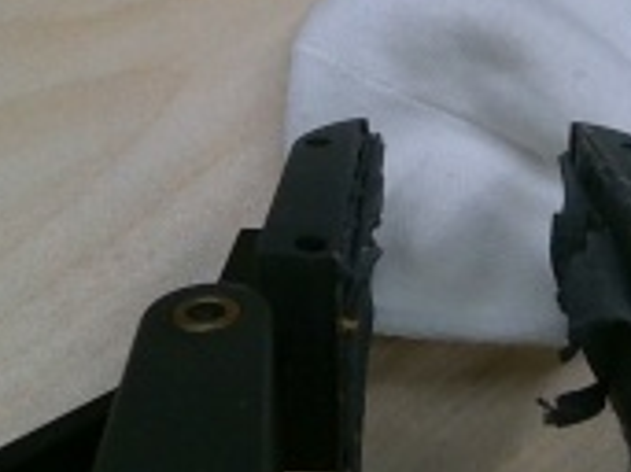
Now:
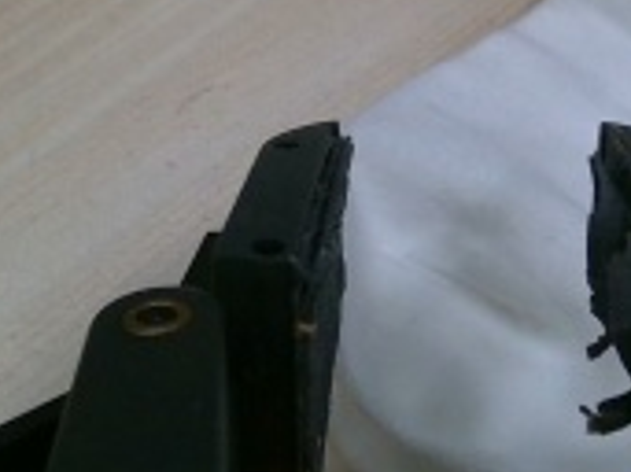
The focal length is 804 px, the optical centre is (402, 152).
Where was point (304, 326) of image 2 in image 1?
on the gripper
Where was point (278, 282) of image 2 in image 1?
on the gripper
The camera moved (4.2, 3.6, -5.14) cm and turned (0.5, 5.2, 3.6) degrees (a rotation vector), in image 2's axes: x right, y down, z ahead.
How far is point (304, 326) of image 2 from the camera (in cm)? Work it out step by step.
In image 1: it moves with the camera, so can't triangulate
Depth ≈ 7.6 cm
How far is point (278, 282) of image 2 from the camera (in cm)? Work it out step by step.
In image 1: it moves with the camera, so can't triangulate
Depth ≈ 7.4 cm
